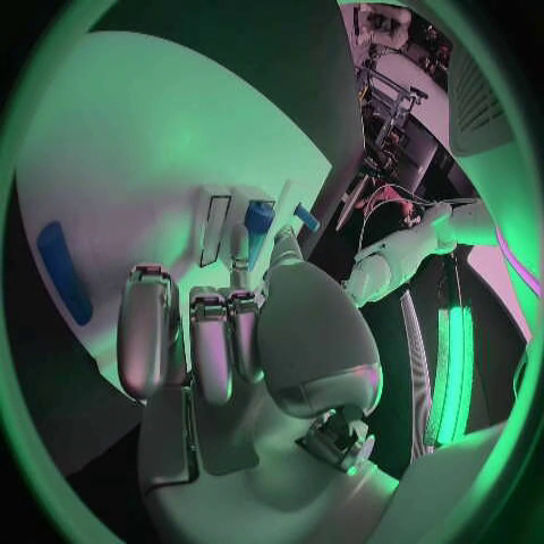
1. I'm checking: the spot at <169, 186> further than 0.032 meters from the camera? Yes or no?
Yes.
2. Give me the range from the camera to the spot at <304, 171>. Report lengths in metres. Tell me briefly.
Roughly 0.198 meters.
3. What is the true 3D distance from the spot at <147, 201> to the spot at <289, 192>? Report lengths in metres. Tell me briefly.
Close to 0.170 meters.
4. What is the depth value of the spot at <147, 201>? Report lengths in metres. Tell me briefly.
Roughly 0.071 meters from the viewpoint.
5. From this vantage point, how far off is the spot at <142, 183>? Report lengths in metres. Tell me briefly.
Around 0.063 meters.
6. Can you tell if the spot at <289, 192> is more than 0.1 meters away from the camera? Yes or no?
Yes.
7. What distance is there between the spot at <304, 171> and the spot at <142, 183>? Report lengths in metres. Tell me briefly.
Best guess: 0.199 meters.
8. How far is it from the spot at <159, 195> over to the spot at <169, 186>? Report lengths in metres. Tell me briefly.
About 0.008 meters apart.
